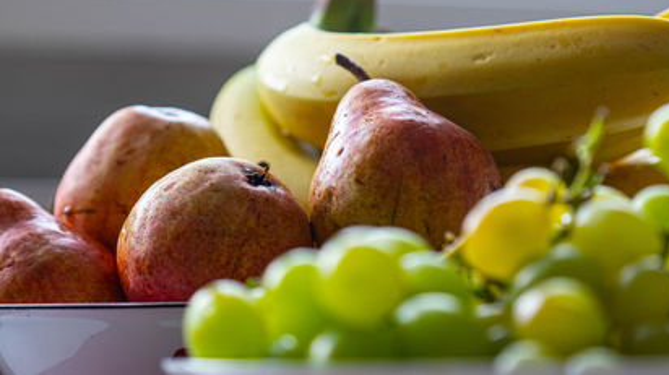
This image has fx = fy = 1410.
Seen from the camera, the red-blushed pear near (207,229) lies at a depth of 43 centimetres.
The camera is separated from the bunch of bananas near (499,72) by 51 centimetres.
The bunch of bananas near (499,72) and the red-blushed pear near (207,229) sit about 13 centimetres from each other.
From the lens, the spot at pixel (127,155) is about 51 centimetres away.
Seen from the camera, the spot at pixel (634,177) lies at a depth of 53 centimetres.
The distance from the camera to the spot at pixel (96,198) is 50 centimetres.
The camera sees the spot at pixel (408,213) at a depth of 43 centimetres.
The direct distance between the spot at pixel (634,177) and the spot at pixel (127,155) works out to 19 centimetres.
